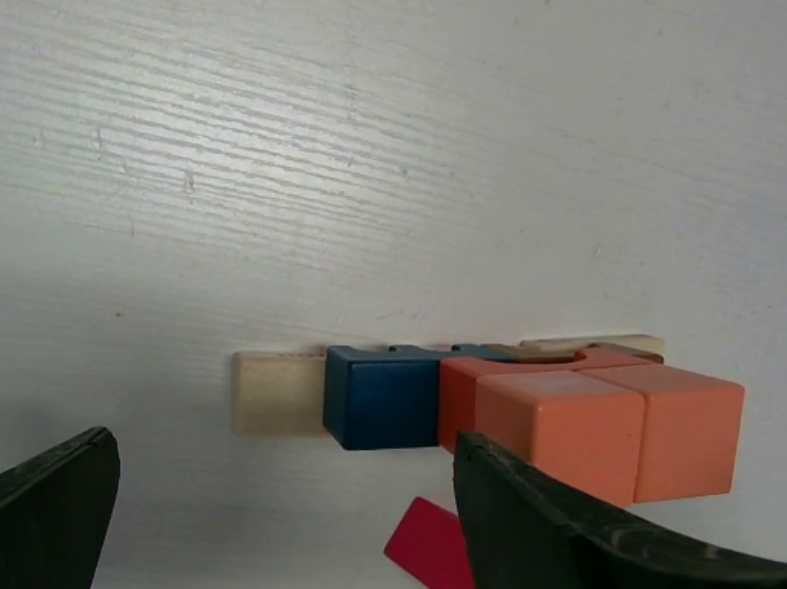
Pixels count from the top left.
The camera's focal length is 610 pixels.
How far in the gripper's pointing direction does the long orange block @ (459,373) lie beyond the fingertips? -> about 3.4 centimeters
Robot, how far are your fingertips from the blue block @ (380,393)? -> about 5.5 centimeters
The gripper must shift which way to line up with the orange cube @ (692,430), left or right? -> right
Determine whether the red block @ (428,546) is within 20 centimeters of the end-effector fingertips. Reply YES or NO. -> YES
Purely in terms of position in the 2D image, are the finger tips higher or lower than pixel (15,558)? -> higher
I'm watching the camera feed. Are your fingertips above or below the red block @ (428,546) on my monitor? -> above
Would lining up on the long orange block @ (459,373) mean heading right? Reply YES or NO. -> YES
